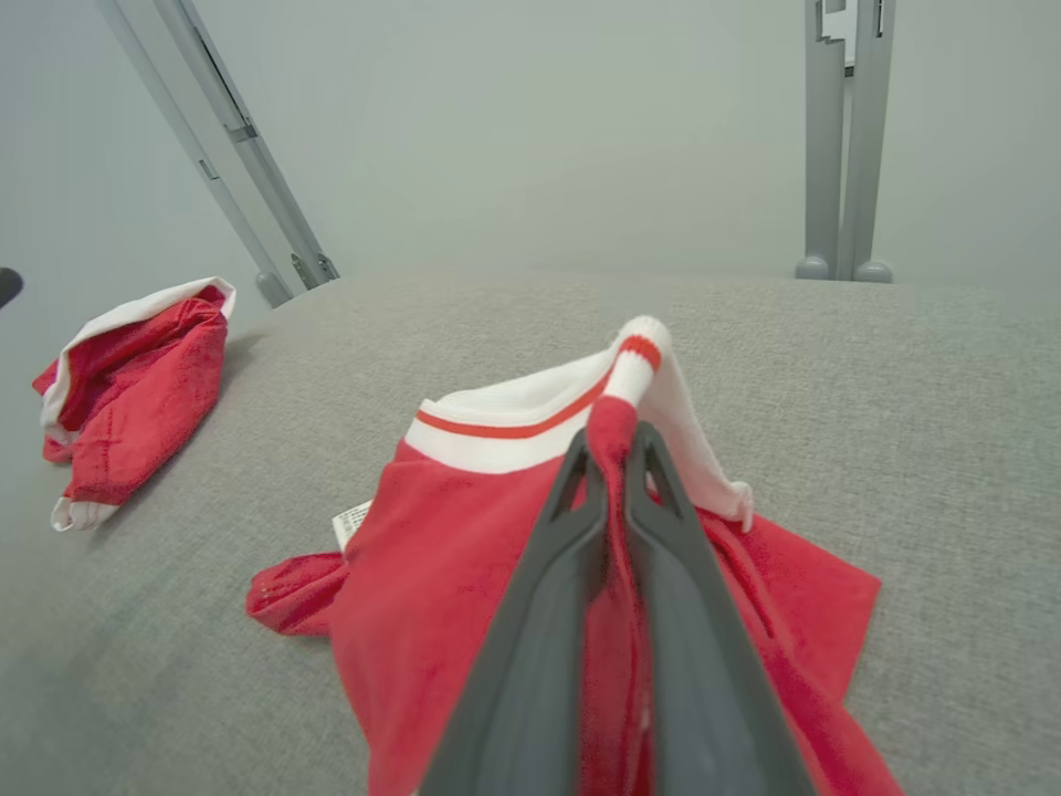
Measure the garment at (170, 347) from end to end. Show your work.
True size ≈ 19.1 cm
Opposite edges: (56, 461), (232, 287)
Size in the image = √((232 - 56)² + (461 - 287)²) = 247 px
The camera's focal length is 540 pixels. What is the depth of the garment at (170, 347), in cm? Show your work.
Depth = focal length · true size / size in the image = 540 · 19.1 / 247 = 41.8 cm
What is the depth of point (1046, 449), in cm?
22.0
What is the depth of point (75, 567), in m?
0.309
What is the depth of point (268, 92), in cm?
93.6
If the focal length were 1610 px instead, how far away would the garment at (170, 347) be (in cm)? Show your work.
Depth = focal length · true size / size in the image = 1610 · 19.1 / 247 = 124.5 cm
